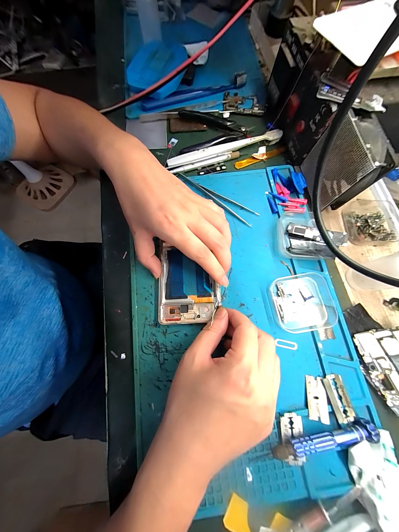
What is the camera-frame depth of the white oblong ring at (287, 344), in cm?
20.1
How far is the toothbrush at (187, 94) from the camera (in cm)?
30.2
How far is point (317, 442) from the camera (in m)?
0.162
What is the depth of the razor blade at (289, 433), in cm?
17.4
